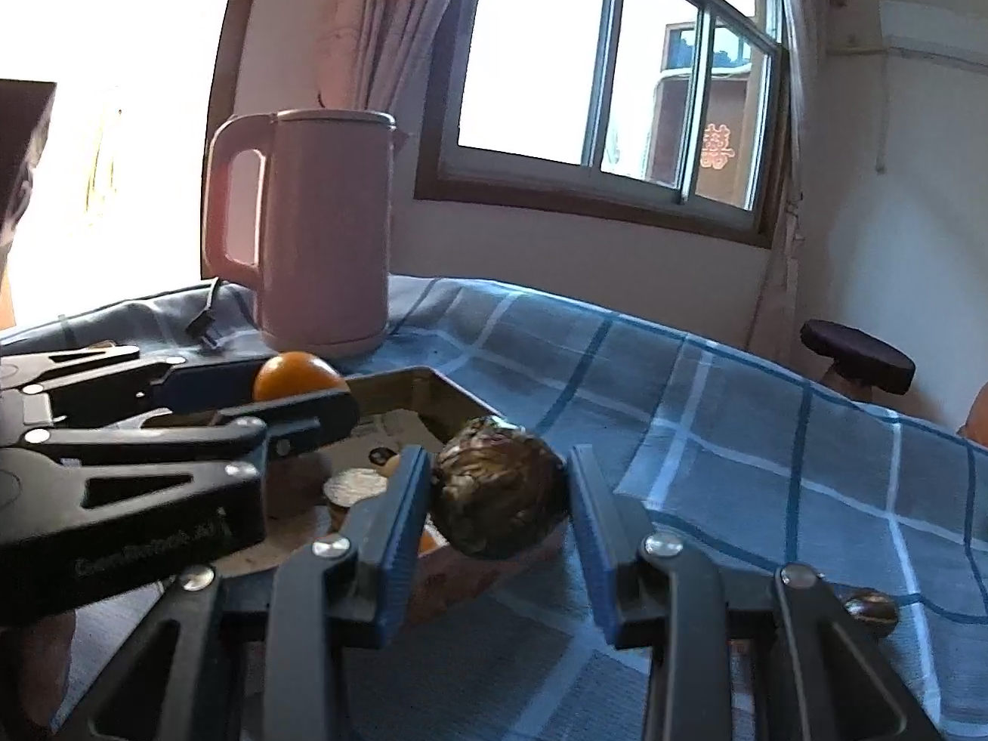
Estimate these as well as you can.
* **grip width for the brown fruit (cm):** 3.6
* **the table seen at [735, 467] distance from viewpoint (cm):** 30.6
